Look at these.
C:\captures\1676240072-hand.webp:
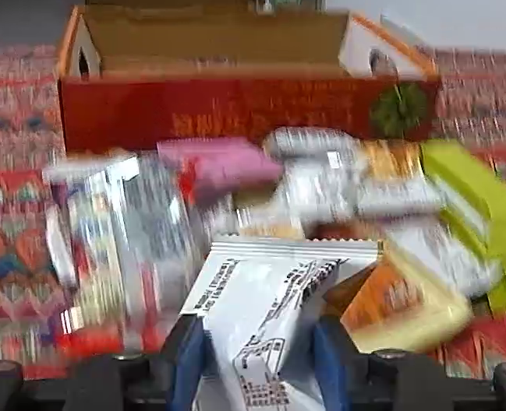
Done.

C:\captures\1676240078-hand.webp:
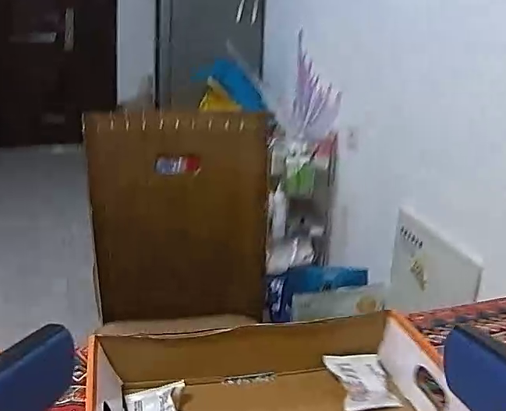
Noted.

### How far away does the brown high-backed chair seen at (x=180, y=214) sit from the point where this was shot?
around 122.4 cm

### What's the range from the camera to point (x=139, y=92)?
around 463.8 cm

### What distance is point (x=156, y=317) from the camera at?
around 125.6 cm

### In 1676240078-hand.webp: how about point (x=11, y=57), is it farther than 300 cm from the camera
yes

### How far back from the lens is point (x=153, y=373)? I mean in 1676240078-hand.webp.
around 58.4 cm

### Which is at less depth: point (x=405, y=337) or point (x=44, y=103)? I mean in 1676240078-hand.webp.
point (x=405, y=337)

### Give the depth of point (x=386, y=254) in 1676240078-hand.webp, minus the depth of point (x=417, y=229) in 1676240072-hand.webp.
140.7 cm

